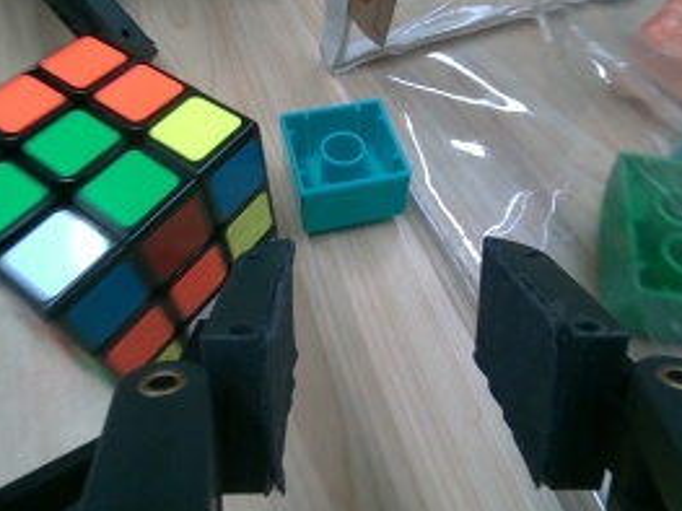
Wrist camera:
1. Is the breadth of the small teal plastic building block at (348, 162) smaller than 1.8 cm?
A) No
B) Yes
A
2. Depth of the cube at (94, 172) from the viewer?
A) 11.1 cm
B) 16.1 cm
A
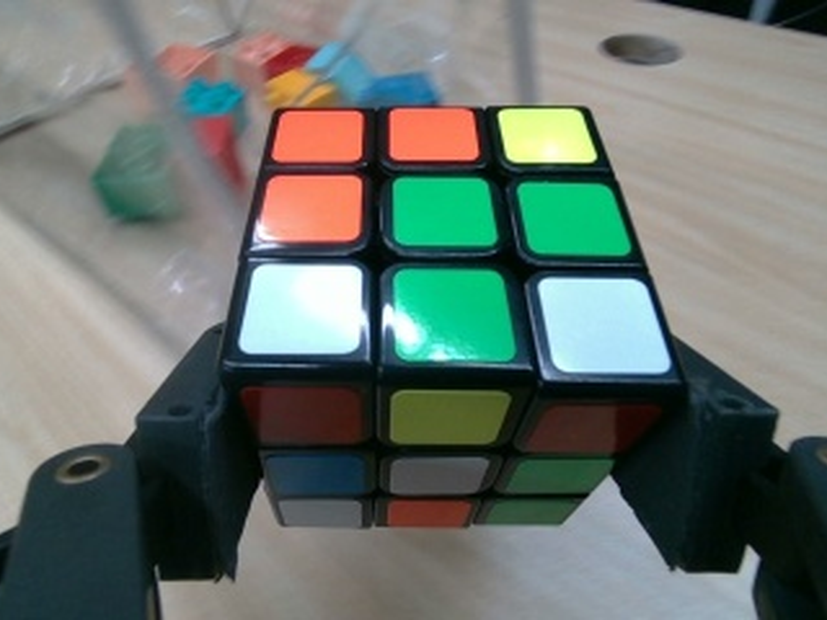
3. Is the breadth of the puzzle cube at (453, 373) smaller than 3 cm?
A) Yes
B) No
B
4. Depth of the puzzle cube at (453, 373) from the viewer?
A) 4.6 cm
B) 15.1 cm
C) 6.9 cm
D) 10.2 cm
C
